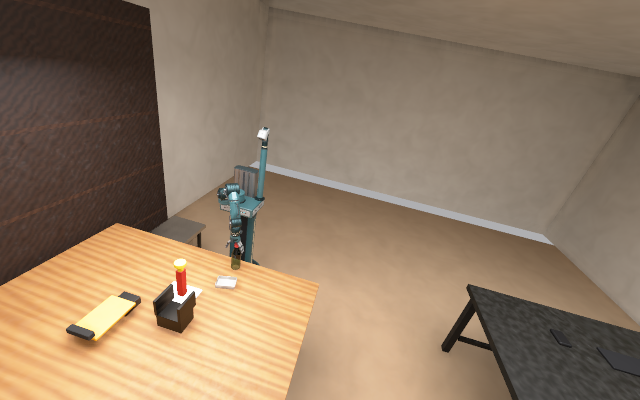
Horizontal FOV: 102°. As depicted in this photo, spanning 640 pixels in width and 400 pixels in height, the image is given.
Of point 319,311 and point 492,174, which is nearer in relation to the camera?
point 319,311

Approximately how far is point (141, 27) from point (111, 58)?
0.38 meters

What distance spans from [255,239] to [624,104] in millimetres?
6321

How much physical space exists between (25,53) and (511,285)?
5251 millimetres

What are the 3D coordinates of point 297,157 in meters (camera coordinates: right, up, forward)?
(-0.506, 0.956, 5.862)

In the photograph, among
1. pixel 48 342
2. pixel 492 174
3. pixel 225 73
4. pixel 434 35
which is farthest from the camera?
pixel 492 174

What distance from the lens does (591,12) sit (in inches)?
83.95

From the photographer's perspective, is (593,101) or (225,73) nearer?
(225,73)

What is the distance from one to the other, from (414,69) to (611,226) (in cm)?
405.4

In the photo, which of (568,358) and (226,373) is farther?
(568,358)

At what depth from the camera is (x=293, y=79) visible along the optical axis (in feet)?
17.07

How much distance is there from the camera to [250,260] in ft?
8.55

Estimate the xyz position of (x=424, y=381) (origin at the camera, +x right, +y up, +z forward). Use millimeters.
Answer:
(896, -1556, 2233)

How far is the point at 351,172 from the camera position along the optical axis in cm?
574.7

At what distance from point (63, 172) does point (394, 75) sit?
15.897 feet

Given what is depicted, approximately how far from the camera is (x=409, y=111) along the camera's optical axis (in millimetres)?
5009

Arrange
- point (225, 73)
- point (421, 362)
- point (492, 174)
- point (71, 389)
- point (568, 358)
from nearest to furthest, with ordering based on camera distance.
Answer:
point (71, 389) → point (568, 358) → point (421, 362) → point (225, 73) → point (492, 174)

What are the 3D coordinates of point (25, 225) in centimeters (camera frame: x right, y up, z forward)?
(-182.0, -15.8, 161.0)

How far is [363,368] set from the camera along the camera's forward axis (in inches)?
87.96

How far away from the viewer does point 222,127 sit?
14.100 feet

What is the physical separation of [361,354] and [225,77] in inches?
161.70

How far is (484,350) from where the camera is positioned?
8.619ft

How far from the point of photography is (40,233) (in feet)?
5.58
